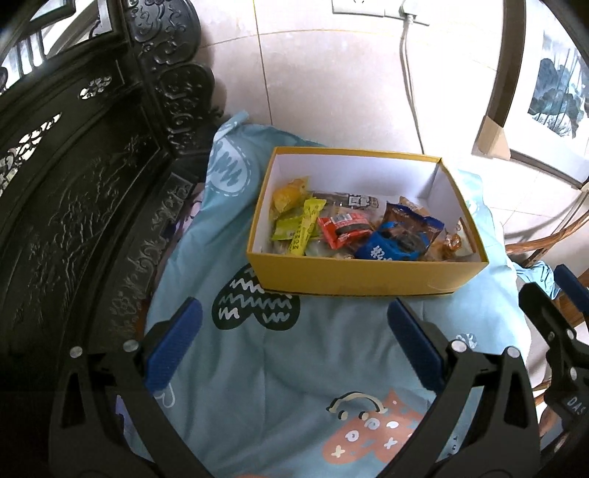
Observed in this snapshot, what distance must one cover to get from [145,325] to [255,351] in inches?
7.43

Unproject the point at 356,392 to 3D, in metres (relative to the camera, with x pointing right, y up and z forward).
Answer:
(0.084, -0.213, 0.240)

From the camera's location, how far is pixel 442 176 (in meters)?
0.344

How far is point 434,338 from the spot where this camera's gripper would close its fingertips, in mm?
83

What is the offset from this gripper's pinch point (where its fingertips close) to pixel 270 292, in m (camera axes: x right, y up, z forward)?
(-0.037, -0.057, 0.217)

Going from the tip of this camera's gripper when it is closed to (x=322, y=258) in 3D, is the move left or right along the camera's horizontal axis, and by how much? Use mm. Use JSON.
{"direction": "right", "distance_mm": 31}

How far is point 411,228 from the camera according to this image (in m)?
0.271

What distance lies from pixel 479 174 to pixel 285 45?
1.800 feet

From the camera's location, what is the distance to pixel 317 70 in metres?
0.325

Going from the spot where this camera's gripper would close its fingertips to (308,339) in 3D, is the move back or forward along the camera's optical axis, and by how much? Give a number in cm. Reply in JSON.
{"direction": "forward", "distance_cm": 16.9}

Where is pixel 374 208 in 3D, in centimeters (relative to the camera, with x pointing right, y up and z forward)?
(15.0, 4.8, 40.1)

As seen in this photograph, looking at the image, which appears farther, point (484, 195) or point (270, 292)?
point (484, 195)

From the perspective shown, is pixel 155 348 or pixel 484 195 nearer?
pixel 155 348

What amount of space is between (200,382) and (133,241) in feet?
0.823

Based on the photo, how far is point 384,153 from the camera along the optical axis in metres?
0.362

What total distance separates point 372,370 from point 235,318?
0.719ft

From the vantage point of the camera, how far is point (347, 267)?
0.250 meters

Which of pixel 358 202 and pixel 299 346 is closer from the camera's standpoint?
pixel 299 346

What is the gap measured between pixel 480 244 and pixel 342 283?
21.0cm

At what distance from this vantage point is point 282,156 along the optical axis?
40.1 centimetres

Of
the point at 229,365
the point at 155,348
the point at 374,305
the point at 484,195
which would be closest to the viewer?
the point at 155,348

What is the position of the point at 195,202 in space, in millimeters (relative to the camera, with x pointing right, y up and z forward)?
(-220, 70, 465)

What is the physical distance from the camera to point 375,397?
234 mm

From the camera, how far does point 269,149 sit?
0.447 m

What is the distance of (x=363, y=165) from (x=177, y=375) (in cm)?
48.1

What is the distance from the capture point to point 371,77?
32.0 cm

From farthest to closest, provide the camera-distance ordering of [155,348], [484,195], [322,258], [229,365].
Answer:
[484,195] → [229,365] → [322,258] → [155,348]
